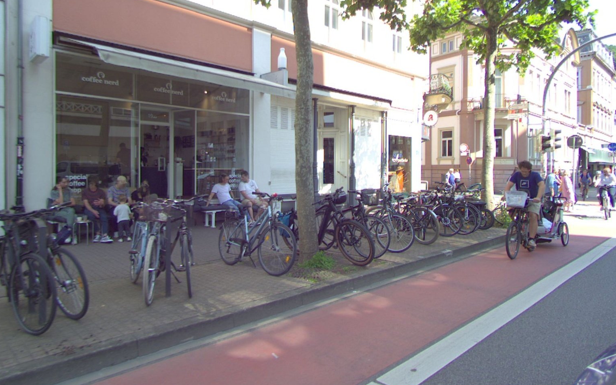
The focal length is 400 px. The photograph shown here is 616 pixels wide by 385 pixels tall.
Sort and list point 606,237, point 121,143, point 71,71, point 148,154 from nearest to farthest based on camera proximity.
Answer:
point 606,237, point 121,143, point 71,71, point 148,154

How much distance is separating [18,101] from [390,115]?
531 inches

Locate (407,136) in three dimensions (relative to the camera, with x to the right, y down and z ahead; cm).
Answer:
(454, -252, 1880)

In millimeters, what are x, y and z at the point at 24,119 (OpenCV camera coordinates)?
(-5609, -1393, 7478)

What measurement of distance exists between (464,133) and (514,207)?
80.1ft

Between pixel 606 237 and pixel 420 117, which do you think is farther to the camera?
pixel 420 117

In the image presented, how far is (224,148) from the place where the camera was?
1313cm

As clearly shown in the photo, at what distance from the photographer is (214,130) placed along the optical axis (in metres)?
13.5

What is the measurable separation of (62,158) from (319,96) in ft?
28.9

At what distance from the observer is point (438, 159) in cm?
3271

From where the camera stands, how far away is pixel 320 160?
1597cm

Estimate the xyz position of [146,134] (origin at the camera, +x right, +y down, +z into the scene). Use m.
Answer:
(-6.10, -2.11, 14.66)

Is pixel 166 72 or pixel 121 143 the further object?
pixel 121 143

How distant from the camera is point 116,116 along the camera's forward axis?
1430cm

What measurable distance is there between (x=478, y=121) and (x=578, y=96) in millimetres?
18955

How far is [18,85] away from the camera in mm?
7224

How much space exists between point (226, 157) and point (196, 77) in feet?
19.4

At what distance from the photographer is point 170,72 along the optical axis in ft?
23.8

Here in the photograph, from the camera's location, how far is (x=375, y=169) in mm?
16893

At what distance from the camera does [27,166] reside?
7.55 meters

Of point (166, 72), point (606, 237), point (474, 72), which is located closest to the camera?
point (166, 72)

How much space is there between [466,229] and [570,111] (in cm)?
3716
